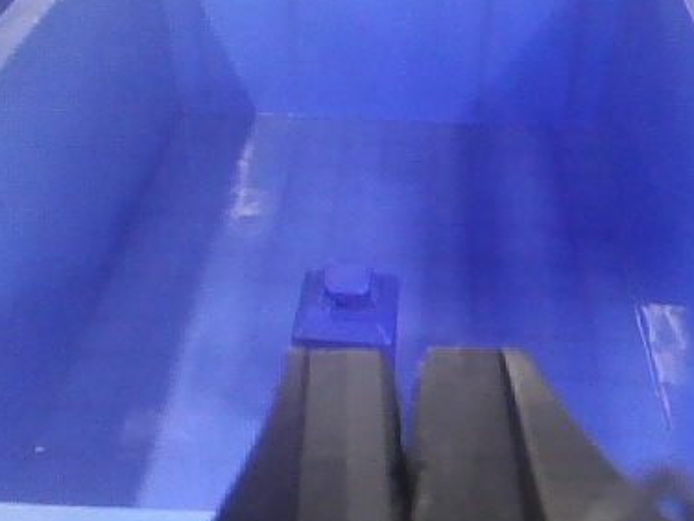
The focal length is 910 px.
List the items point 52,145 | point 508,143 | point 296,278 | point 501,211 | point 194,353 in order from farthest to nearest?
point 508,143 → point 501,211 → point 296,278 → point 194,353 → point 52,145

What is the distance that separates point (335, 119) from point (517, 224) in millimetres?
168

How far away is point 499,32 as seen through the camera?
1.992 ft

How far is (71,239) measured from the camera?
487 mm

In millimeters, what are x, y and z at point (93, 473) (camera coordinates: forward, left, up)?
(441, 115, -96)

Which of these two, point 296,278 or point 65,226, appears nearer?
point 65,226

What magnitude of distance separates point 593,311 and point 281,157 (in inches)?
9.38

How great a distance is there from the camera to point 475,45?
61.6 centimetres

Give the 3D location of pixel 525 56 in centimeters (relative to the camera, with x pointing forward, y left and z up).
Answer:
(61.7, -12.3, 14.1)

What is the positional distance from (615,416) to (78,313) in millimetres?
281

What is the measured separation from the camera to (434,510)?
8.5 centimetres

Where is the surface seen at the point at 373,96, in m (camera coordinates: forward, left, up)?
(0.648, -0.019, 0.117)

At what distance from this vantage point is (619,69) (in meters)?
0.577

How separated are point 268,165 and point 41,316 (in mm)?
210

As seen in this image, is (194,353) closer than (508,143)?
Yes

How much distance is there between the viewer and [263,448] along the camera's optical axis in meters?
0.094

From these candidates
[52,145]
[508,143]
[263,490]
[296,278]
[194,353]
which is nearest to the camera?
[263,490]

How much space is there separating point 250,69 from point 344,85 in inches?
2.67

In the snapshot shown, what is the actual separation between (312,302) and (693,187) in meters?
0.188

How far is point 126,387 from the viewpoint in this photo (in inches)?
18.84

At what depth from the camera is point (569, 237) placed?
1.832 ft

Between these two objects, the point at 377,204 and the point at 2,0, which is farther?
the point at 2,0

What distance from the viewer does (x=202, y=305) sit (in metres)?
0.522
